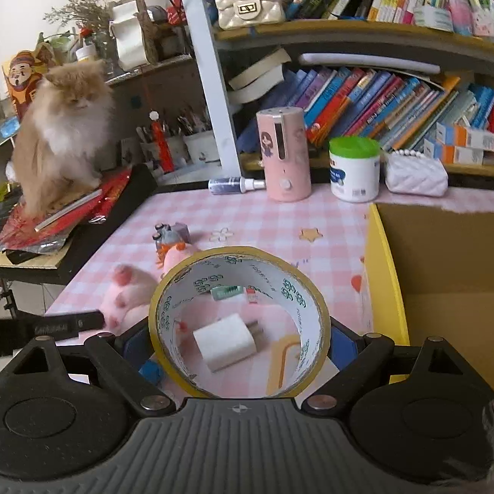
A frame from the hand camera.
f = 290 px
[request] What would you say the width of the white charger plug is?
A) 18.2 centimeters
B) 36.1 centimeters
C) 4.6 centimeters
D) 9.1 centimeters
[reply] C
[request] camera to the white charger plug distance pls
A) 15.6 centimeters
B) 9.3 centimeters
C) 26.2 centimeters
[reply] C
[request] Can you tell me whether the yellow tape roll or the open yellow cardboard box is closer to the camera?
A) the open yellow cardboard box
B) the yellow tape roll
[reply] B
